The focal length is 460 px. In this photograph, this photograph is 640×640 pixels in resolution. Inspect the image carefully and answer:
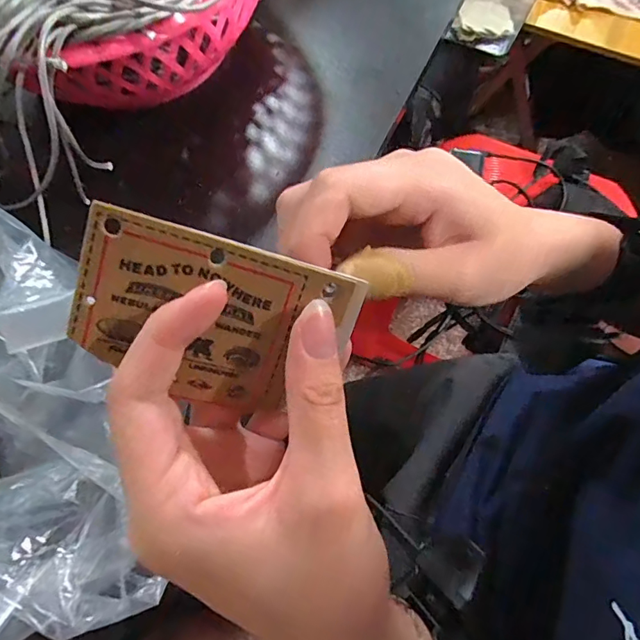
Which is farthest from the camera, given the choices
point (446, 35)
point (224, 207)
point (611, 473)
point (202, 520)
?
point (446, 35)

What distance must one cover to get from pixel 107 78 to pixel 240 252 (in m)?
0.282

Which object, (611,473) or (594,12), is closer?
(611,473)

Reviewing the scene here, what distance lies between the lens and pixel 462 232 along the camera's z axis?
0.558 feet

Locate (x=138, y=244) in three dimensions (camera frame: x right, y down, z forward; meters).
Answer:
(-0.052, -0.022, 0.132)

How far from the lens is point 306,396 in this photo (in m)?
0.137

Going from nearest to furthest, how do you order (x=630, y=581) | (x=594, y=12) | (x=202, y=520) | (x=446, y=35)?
(x=202, y=520)
(x=630, y=581)
(x=446, y=35)
(x=594, y=12)

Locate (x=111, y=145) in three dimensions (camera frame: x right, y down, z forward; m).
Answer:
(-0.172, -0.144, 0.377)

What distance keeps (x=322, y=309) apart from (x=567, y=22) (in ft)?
2.781

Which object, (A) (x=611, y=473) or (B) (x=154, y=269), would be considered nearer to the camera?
(B) (x=154, y=269)

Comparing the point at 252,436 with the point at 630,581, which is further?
the point at 630,581

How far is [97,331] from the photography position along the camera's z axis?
0.449ft

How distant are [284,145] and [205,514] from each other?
0.341 metres

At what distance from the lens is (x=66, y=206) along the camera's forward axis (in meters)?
0.370

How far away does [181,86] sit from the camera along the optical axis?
380 millimetres

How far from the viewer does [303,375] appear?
13.9 centimetres

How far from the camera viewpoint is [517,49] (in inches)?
35.97

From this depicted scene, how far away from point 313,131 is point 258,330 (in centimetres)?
30.9

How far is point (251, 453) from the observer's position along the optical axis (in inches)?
6.51

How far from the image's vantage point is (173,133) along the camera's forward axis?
1.304 feet

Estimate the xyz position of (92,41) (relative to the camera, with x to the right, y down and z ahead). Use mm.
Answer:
(-145, -178, 292)

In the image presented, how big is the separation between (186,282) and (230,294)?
0.044ft

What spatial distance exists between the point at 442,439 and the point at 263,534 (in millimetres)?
344
